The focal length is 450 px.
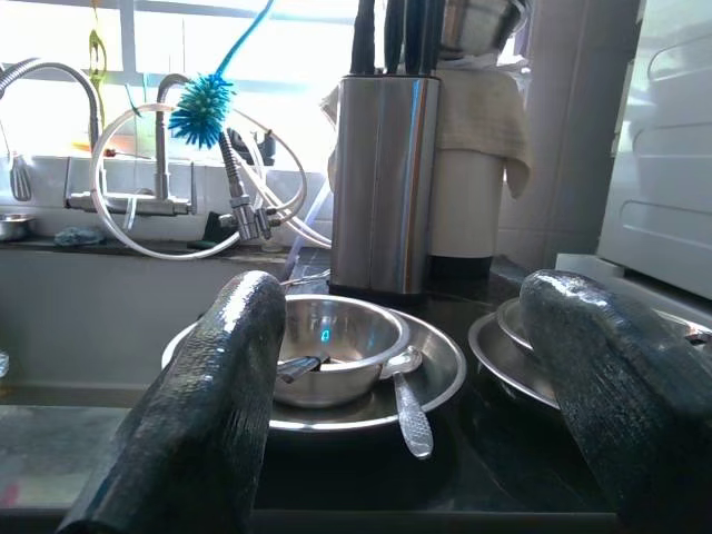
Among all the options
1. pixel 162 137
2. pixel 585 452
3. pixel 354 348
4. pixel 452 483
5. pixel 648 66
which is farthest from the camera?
pixel 162 137

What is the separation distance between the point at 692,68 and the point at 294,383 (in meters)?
0.516

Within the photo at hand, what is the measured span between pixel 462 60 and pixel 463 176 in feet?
0.462

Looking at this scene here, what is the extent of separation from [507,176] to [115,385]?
26.09 inches

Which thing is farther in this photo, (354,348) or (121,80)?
(121,80)

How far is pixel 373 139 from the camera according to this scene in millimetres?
463

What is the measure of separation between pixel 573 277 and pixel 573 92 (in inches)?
29.18

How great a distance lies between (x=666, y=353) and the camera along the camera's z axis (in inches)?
2.50

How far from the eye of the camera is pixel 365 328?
12.61 inches

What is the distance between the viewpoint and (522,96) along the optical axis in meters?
0.564

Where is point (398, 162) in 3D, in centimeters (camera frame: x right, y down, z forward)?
(4.4, -10.2, 46.1)

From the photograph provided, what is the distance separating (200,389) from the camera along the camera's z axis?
59 millimetres

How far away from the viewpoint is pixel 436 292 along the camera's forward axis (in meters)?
0.535

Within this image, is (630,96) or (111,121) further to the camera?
(111,121)

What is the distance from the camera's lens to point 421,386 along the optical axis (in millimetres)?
270

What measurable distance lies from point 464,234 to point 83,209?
0.555m

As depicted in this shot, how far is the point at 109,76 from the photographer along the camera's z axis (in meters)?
0.677

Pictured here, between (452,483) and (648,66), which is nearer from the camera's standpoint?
(452,483)

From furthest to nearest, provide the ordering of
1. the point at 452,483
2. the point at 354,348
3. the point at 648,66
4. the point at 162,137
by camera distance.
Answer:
the point at 162,137 → the point at 648,66 → the point at 354,348 → the point at 452,483

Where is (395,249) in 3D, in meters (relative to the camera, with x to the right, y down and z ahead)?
(0.042, -0.013, 0.478)

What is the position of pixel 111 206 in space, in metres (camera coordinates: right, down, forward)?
(-0.359, -0.082, 0.651)

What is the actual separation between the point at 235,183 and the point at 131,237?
0.242 meters

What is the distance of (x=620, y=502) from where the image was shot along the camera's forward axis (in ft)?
0.229
